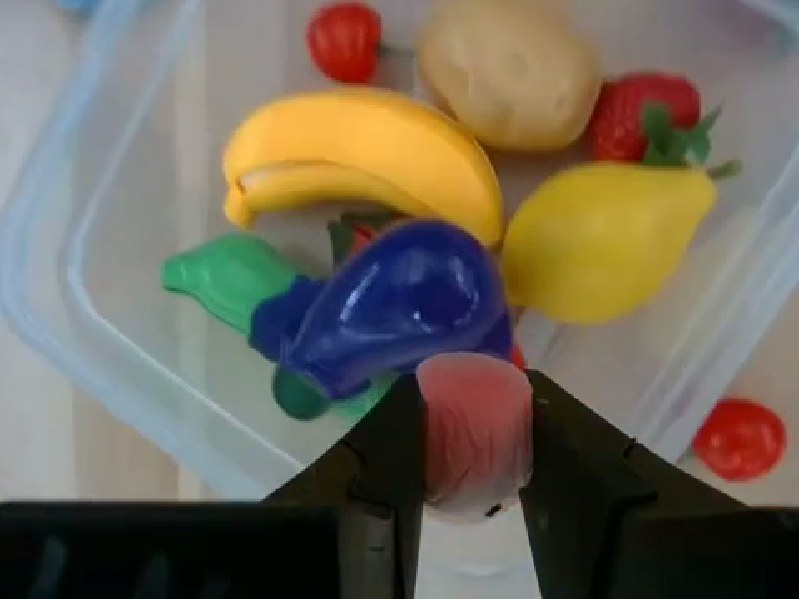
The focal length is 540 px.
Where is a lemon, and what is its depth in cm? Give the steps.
Location: (605, 237)
Edge pixels: (505, 237), (686, 249)
Apparent size = √((686 - 505)² + (249 - 237)²) = 181 px
Actual size ≈ 4.8 cm
Distance from the camera = focal length · actual size / apparent size = 540 · 4.8 / 181 = 14.3 cm
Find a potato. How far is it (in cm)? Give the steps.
Location: (510, 72)
Edge pixels: (418, 76), (601, 76)
Apparent size = 601 - 418 = 183 px
Actual size ≈ 5.4 cm
Distance from the camera = focal length · actual size / apparent size = 540 · 5.4 / 183 = 15.9 cm
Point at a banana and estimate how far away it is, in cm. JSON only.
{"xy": [370, 158], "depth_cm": 16.0}
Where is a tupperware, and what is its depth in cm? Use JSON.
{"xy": [87, 356], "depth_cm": 21.4}
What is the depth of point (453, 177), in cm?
15.6
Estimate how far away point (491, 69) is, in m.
0.149
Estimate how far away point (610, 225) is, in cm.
13.9
